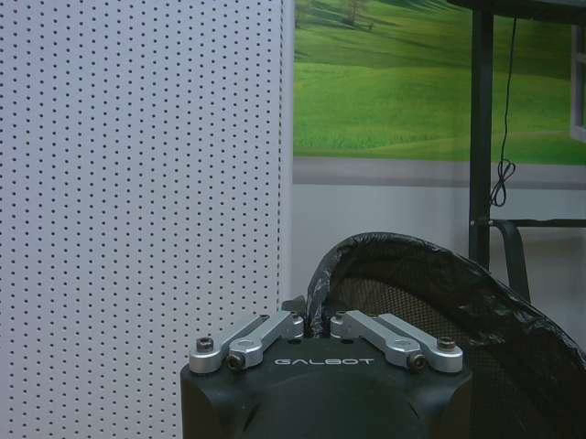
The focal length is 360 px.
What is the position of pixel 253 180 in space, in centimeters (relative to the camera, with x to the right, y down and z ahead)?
(-6.4, -6.9, 55.8)

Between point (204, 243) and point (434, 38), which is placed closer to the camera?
point (204, 243)

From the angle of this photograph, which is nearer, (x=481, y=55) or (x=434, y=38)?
(x=481, y=55)

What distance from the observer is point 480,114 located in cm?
103.4

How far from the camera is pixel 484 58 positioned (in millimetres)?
1031

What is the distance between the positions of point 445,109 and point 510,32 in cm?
35.6

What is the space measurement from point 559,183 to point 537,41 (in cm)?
48.7

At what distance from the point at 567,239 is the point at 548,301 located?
0.23 metres

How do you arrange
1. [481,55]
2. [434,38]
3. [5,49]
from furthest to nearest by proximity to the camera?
1. [434,38]
2. [481,55]
3. [5,49]

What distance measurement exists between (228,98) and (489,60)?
86.4 cm

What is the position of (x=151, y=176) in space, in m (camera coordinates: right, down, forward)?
(-0.214, -0.072, 0.536)

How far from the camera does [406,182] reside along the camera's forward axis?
1.15 m

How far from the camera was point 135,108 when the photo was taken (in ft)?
1.75

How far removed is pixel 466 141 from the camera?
1.18 meters

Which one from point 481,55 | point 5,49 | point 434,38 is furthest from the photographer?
point 434,38

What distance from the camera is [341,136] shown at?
43.98 inches

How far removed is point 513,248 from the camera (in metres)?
0.91

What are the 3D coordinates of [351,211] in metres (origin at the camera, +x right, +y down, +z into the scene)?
(0.175, -0.041, 1.125)

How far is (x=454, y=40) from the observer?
3.834 ft

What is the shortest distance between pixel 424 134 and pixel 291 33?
0.72 meters

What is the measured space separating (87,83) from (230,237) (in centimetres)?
30.6

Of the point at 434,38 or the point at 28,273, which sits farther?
the point at 434,38

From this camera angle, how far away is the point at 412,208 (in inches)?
45.41
